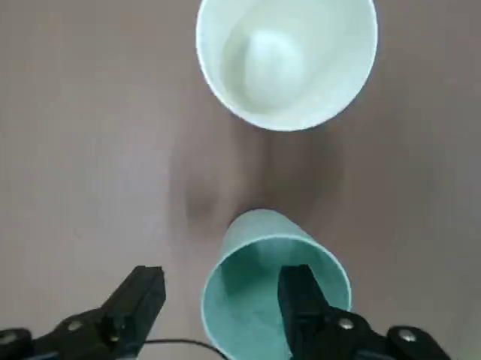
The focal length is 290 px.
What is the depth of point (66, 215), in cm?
21.4
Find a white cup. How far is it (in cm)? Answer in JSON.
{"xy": [286, 63], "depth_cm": 19.9}
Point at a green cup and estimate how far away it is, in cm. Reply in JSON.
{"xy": [244, 279], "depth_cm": 21.1}
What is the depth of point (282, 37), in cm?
19.4
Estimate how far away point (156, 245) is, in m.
0.222
